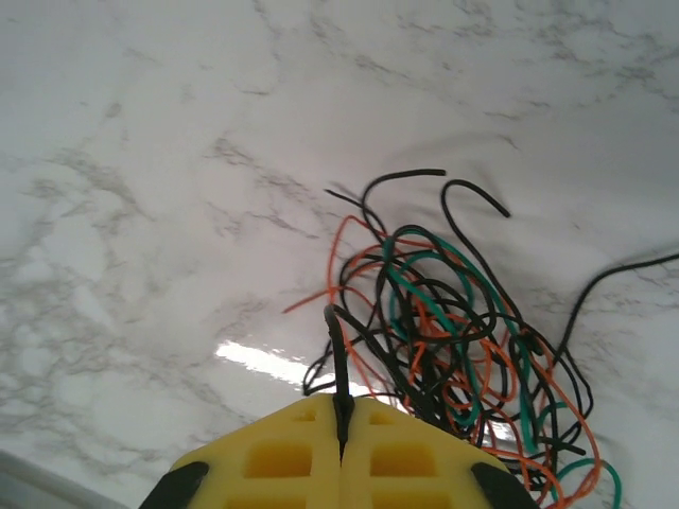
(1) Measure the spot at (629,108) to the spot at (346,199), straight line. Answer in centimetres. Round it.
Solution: 14 cm
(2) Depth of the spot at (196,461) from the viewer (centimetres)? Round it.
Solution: 6 cm
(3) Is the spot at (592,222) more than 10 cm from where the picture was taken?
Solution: Yes
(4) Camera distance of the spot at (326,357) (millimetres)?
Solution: 243 mm
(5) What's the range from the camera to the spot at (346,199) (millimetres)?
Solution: 231 mm
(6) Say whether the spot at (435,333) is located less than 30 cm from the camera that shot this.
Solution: Yes
